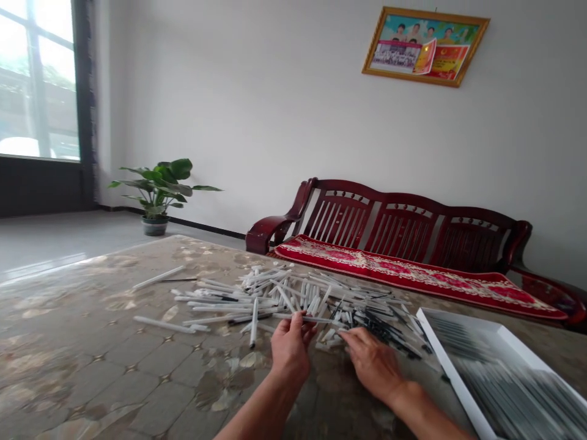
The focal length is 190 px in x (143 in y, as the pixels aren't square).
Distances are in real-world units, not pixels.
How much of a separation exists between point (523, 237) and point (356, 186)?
1340mm

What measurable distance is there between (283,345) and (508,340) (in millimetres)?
617

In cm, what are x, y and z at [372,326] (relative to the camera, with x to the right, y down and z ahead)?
(19.7, 35.2, 45.5)

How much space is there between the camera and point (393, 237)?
1.352m

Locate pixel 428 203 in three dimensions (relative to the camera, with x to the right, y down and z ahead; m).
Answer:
(1.024, -0.171, 1.285)

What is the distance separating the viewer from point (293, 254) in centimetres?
108.2

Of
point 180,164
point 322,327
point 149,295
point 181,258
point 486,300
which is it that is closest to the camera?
point 322,327

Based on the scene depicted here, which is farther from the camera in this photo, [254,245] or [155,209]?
[155,209]

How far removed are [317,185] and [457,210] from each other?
1108 mm

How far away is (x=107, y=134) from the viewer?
6.788 feet

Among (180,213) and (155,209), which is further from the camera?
(180,213)

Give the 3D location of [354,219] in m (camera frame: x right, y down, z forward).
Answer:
(0.476, -0.004, 1.430)

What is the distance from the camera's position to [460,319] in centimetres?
49.0

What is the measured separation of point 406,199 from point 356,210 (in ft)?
1.305

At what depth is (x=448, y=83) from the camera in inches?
40.60

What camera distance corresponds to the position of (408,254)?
1.318m

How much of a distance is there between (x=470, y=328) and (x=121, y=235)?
247.9 centimetres

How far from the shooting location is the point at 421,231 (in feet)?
4.297

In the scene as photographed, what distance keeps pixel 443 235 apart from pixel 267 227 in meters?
1.287

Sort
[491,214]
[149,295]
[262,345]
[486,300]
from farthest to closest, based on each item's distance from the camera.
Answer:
1. [491,214]
2. [486,300]
3. [149,295]
4. [262,345]

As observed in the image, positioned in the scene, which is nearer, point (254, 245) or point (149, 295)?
point (149, 295)

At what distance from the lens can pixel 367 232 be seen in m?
1.386

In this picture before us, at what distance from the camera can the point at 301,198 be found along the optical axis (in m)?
1.519
